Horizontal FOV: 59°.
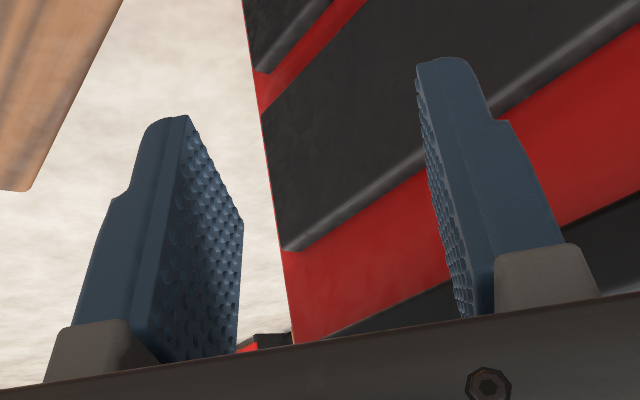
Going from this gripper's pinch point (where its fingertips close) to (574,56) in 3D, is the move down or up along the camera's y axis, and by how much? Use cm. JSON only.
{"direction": "up", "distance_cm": 10.6}

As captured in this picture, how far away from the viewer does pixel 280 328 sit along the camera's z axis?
18.018ft

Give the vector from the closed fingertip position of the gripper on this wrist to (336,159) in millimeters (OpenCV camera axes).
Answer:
(20, -37, 545)

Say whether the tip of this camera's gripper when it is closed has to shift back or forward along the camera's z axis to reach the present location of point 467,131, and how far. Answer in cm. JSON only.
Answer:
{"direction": "back", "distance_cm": 3.5}

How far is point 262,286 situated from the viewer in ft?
13.75

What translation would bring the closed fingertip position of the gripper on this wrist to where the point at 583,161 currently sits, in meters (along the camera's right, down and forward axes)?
(0.213, -0.020, 0.329)

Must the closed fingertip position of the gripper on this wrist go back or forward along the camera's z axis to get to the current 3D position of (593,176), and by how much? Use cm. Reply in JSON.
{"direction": "forward", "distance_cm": 32.1}

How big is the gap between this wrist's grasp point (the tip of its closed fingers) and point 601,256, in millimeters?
303

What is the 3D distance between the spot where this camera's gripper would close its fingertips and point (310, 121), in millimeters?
606

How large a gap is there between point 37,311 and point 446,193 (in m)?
4.26

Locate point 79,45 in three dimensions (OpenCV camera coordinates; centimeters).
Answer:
(-22.6, -14.5, 53.4)

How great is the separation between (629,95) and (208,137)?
6.511 ft

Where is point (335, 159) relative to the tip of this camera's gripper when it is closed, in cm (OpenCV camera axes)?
(1.9, -3.8, 54.6)

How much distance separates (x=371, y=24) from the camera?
2.143ft

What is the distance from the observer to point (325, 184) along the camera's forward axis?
0.69 meters

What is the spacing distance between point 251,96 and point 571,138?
1721mm

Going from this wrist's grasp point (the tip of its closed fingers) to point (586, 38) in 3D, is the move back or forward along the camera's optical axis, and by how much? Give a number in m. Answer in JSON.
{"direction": "forward", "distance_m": 0.314}

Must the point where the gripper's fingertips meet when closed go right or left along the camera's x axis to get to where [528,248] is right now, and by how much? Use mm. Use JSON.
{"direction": "right", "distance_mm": 29}

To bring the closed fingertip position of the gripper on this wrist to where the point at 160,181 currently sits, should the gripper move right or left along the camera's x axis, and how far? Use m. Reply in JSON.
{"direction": "left", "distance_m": 0.030}

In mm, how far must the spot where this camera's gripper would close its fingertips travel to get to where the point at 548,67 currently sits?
402
